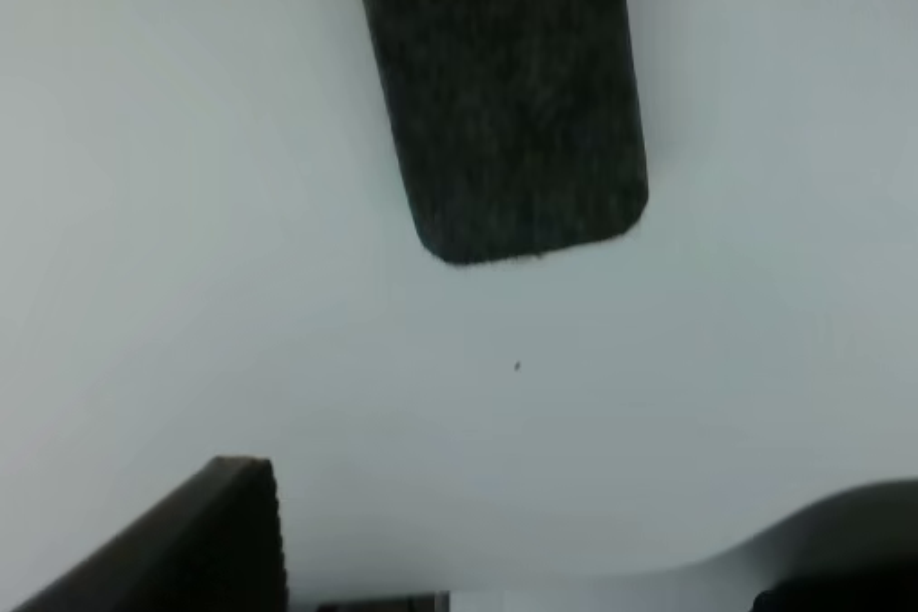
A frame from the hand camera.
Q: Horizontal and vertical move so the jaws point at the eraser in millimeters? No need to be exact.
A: left 21 millimeters, up 31 millimeters
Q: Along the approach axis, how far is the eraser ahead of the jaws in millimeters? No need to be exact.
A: 103 millimeters
